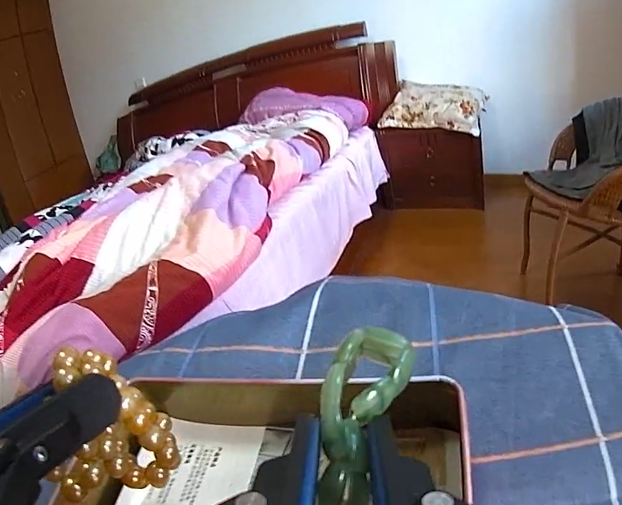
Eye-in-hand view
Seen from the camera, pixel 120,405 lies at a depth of 5 in.
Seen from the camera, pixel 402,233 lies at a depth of 74 in.
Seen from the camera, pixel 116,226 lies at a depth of 32 in.
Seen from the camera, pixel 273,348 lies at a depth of 11 in.
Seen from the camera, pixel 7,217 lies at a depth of 94 in.
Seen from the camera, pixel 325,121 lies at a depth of 65 in.
